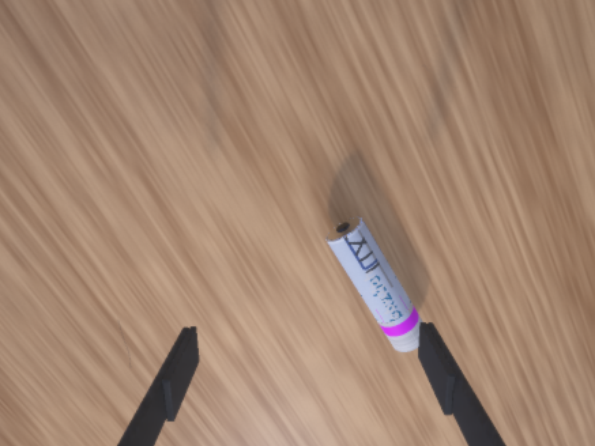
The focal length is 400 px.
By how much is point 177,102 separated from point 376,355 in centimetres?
15.3

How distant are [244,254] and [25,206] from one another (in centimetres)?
9.6

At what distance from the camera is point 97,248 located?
0.603 ft

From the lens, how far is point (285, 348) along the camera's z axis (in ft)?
0.661

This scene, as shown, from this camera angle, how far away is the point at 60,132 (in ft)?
0.551

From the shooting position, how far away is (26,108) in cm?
16.5

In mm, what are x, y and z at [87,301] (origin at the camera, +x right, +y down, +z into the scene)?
(-98, 37, 192)

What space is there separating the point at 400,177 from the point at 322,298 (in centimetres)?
6.9

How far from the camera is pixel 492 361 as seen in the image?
206 mm

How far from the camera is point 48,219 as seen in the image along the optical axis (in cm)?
17.9

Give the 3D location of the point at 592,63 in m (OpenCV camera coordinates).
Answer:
(0.125, -0.067, 0.161)

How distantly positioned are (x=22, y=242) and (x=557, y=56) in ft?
0.802

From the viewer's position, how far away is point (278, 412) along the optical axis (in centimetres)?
21.3

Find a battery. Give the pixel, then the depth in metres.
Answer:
(376, 283), 0.171 metres

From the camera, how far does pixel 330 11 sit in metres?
0.155
